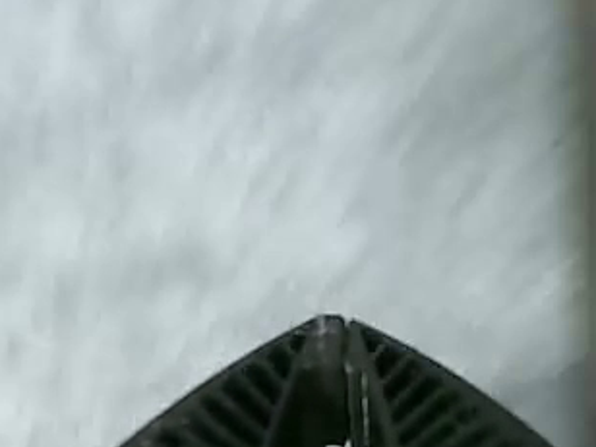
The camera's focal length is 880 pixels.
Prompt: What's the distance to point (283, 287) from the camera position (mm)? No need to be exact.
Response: 174

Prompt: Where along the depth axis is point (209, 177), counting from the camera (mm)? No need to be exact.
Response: 171

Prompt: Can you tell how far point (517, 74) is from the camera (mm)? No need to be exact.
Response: 163

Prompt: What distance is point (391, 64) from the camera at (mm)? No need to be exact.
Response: 164

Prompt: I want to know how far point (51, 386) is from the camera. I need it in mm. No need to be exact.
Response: 182

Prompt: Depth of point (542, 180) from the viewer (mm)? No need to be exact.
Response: 166

